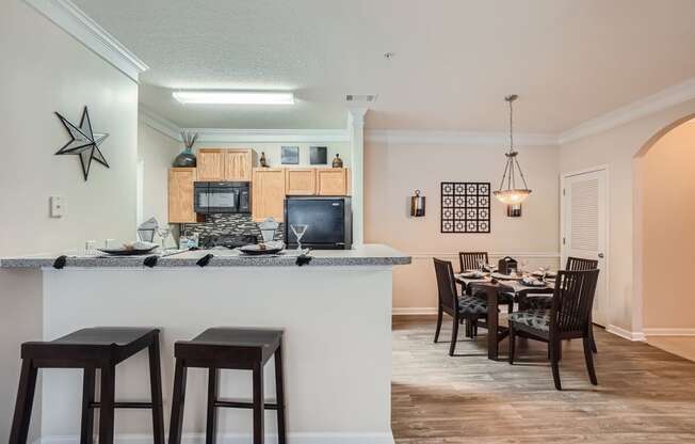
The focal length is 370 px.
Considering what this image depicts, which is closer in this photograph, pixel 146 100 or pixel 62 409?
pixel 62 409

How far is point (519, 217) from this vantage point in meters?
5.42

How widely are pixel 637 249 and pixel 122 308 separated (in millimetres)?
4903

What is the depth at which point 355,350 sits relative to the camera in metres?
2.11

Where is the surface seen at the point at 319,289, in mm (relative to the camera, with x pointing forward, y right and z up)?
(2105, -159, -380)

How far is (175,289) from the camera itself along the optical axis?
207cm

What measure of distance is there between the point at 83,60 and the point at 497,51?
9.43 ft

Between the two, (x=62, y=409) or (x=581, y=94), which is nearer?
(x=62, y=409)

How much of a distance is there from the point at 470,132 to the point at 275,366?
14.5ft

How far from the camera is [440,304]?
13.3 ft

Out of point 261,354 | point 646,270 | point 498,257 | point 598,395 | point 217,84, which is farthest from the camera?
point 498,257

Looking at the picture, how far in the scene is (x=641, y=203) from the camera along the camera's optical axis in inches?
163

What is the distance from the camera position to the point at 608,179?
4504 millimetres

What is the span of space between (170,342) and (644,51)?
383 centimetres

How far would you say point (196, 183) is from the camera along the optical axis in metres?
4.98

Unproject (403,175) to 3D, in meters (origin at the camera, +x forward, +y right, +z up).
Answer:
(5.31, 0.79, 0.66)

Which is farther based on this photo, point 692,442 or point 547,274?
point 547,274

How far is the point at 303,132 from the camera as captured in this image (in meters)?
5.35

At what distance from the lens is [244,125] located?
5066mm

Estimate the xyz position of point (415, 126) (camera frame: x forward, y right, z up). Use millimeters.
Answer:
(5020, 906, 1277)

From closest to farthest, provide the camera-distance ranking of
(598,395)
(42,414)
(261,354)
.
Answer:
(261,354), (42,414), (598,395)

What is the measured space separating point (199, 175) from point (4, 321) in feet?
11.0

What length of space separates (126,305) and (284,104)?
2.61 m
